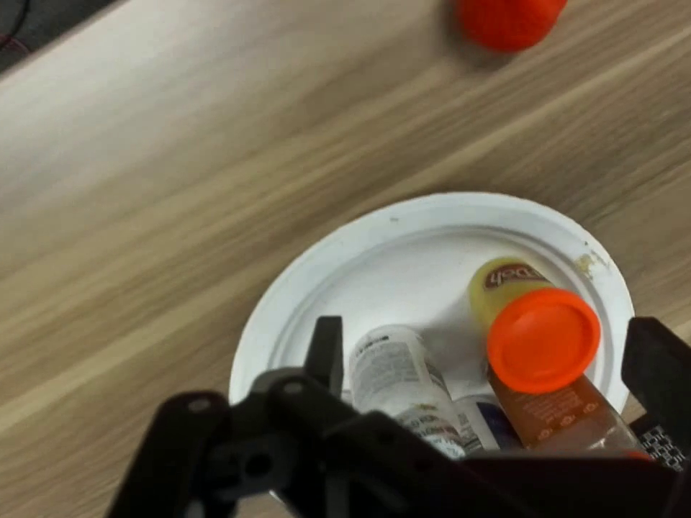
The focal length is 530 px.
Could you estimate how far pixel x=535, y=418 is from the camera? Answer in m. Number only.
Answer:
0.234
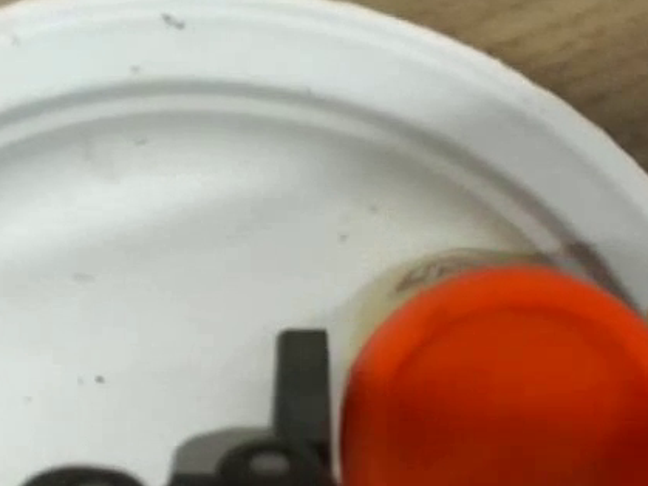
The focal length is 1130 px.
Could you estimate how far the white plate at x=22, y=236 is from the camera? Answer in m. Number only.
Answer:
0.210
